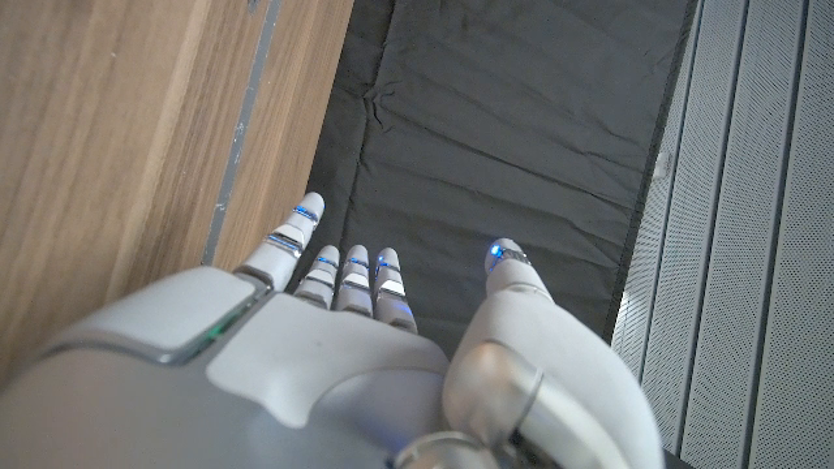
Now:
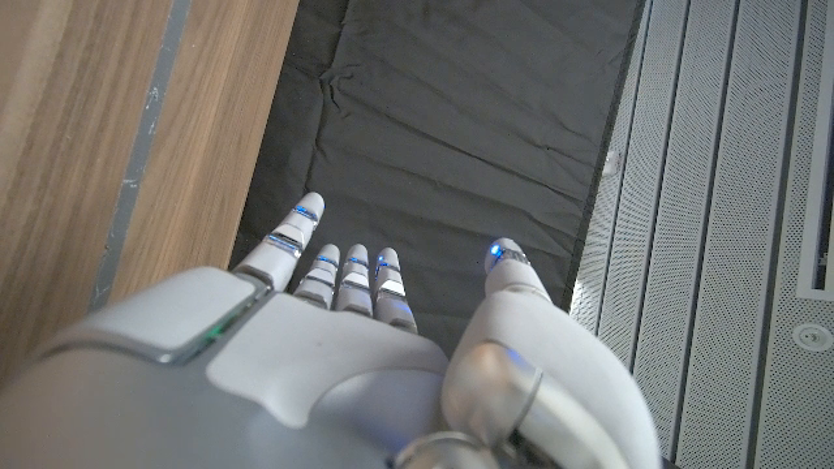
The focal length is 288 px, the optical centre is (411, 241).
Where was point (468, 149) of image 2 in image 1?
[507, 158]
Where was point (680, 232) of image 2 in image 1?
[744, 237]
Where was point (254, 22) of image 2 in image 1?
[313, 53]
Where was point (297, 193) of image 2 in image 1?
[342, 205]
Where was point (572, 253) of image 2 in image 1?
[619, 263]
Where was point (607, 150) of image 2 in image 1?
[657, 153]
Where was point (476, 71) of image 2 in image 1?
[514, 79]
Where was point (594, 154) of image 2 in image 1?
[643, 159]
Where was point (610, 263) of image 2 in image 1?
[660, 274]
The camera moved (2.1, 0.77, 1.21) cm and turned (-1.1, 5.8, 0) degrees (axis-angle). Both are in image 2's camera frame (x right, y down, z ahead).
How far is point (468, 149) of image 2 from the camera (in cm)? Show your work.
Match in image 1: (507, 158)
Lens distortion: small
With the camera's turn undone = (507, 158) rotated by (1.1, -5.8, 0) degrees = (476, 154)
Parallax in x = 476 - 468 = 8 px, too small to triangulate
Estimated depth ≈ 69.8 cm
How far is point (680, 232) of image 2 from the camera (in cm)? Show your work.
Match in image 1: (744, 237)
Lens distortion: small
With the camera's turn undone = (744, 237) rotated by (1.1, -5.8, 0) degrees = (683, 232)
Parallax in x = 683 - 680 = 3 px, too small to triangulate
Estimated depth ≈ 121.9 cm
